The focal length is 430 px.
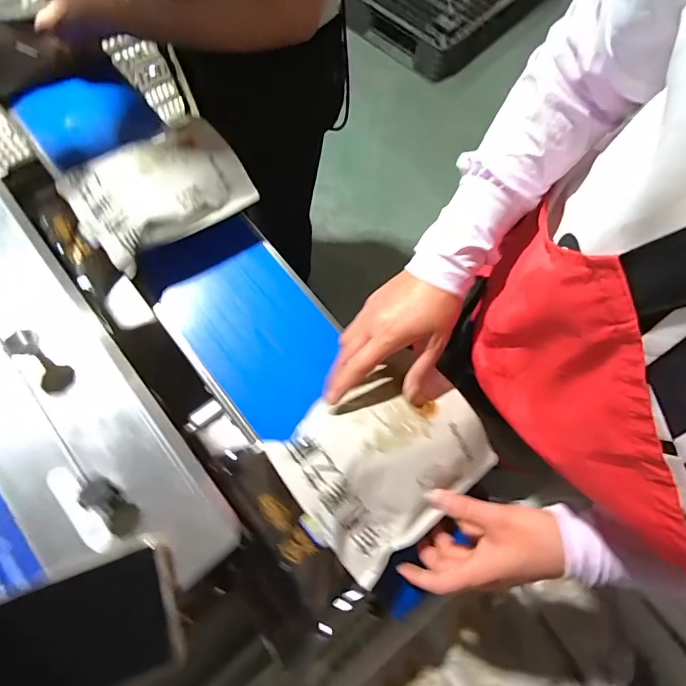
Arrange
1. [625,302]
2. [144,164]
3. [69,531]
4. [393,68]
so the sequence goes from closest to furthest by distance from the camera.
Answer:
[625,302] < [69,531] < [144,164] < [393,68]

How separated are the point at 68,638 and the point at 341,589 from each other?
206 mm

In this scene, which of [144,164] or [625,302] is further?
[144,164]

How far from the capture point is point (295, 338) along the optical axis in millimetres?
475

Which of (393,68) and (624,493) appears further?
(393,68)

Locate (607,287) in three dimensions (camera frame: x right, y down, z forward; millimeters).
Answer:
(126, -27, 204)

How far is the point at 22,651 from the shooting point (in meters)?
0.30

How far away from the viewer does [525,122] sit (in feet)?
1.06

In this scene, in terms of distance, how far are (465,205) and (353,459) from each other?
23.4cm

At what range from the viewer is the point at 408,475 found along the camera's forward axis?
1.239 ft

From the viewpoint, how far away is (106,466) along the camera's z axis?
30.0cm

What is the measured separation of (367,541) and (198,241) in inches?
14.56

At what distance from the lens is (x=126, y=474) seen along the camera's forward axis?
11.83 inches

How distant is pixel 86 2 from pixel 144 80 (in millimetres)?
424

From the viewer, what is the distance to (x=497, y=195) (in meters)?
0.34

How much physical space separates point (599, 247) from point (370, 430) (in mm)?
234

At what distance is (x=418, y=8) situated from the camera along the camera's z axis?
1.90m

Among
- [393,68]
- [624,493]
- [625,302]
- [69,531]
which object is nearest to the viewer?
[625,302]

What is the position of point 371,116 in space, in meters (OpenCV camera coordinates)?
(0.120, -0.936, 1.765)

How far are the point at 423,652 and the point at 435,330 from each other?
1.183 ft

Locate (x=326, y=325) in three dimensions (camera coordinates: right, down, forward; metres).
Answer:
(-0.018, -0.020, 0.478)

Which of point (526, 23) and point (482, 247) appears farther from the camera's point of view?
point (526, 23)

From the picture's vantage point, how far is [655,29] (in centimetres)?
21.4
